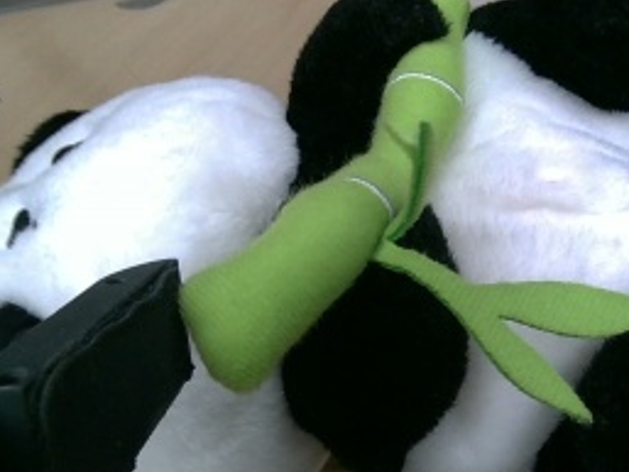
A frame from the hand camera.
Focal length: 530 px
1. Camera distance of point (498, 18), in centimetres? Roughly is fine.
16
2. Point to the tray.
Can't see any tray
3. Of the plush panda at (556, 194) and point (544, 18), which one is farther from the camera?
point (544, 18)
